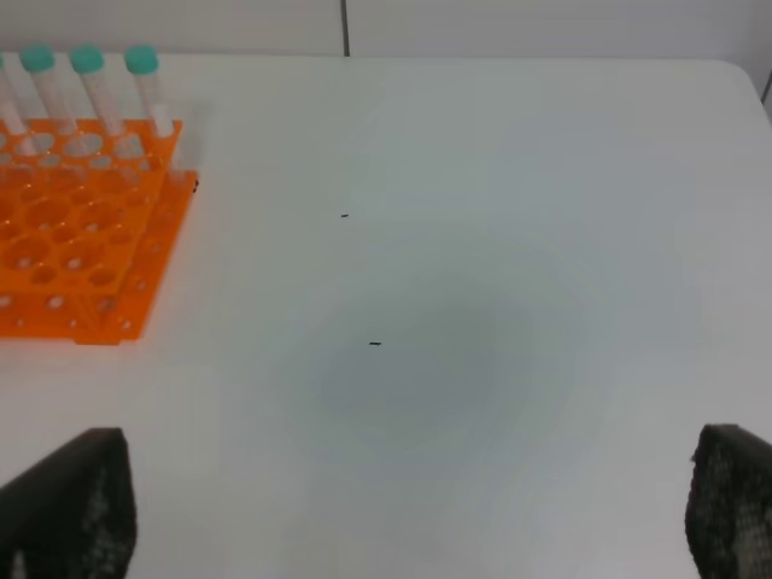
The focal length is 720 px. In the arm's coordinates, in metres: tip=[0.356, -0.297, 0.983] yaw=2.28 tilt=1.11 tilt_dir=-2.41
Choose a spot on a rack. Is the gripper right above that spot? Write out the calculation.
Rack: pixel (72, 241)
Where the gripper would land: below the picture
Error right in the picture ~ -0.211 m
Error up in the picture ~ 0.277 m
Picture right, in the arm's axes = (cos(yaw), sin(yaw)) = (cos(2.28), sin(2.28)) = (-0.651, 0.759)
Picture up, in the arm's axes = (-sin(yaw), cos(yaw)) = (-0.759, -0.651)
Move = error right * picture right + error up * picture up = -0.211 * (-0.651, 0.759) + 0.277 * (-0.759, -0.651) = (-0.073, -0.340) m
New position = tip + move = (0.356, -0.297) + (-0.073, -0.340) = (0.283, -0.637) m
Distance to move = sqrt((-0.073)**2 + (-0.340)**2) = 0.348 m
Lined up (within 0.02 m)? 0.348 >= 0.02, so no
